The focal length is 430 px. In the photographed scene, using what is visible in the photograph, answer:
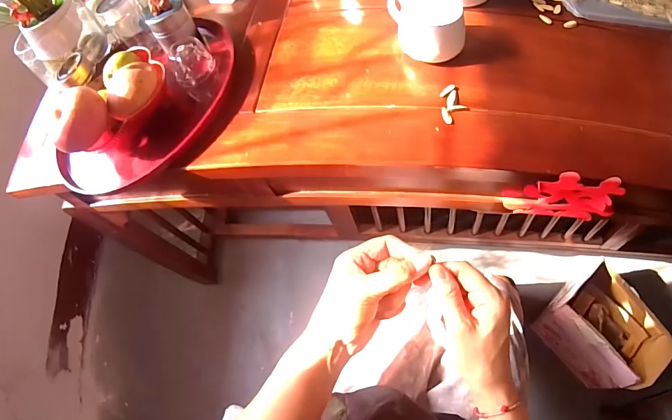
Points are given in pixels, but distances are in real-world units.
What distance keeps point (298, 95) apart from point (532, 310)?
911mm

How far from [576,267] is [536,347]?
0.27m

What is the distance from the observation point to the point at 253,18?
621mm

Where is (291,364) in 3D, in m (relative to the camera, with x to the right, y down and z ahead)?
(-0.042, 0.138, 0.366)

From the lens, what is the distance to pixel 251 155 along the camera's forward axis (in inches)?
20.04

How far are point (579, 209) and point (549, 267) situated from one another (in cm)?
64.1

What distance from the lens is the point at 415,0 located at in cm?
47.8

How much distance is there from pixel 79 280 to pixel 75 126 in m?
0.99

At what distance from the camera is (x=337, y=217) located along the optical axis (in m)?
1.06

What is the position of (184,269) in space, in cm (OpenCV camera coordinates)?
(-44.5, 15.9, 118.3)

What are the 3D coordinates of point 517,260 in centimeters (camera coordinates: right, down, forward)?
(50.2, 13.1, 110.2)

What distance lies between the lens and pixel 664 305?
0.94 metres

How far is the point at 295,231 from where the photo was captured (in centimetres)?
121.5

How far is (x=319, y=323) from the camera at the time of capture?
1.178ft

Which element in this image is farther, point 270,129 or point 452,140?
point 270,129

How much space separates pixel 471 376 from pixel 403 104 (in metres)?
0.32

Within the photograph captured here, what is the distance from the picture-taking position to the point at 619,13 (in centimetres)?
50.9

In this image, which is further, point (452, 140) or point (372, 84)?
point (372, 84)

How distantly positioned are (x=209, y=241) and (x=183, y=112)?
2.176 ft

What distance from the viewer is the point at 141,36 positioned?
0.63 meters
